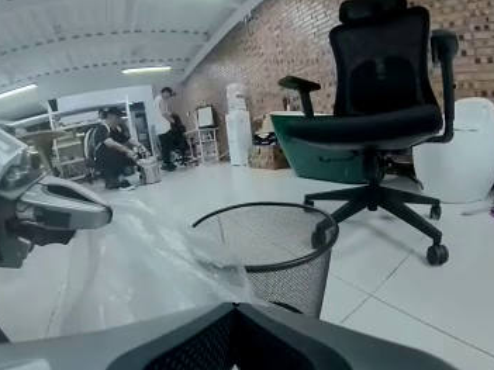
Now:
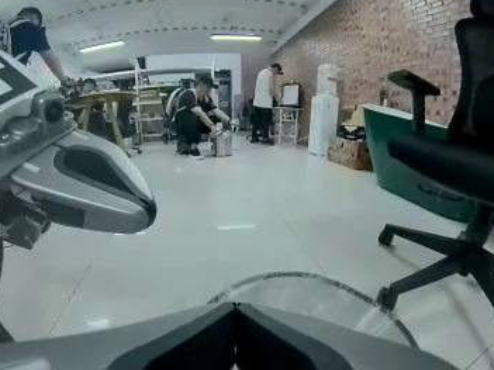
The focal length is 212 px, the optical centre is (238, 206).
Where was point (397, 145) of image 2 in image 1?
[293, 127]
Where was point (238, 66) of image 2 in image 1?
[150, 98]
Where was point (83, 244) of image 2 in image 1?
[45, 276]
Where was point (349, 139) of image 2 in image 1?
[264, 145]
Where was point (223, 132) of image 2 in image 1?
[148, 161]
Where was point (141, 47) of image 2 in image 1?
[52, 88]
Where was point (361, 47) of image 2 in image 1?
[260, 64]
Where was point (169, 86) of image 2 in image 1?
[85, 125]
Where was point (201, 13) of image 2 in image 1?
[111, 49]
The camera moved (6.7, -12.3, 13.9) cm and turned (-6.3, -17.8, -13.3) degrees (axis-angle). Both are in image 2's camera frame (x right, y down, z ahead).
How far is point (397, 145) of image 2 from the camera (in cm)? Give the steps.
In image 1: (293, 127)
Lens distortion: too large to triangulate
Estimated depth ≈ 44.0 cm
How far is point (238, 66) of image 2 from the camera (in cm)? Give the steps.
In image 1: (150, 98)
Lens distortion: too large to triangulate
Estimated depth ≈ 521.7 cm
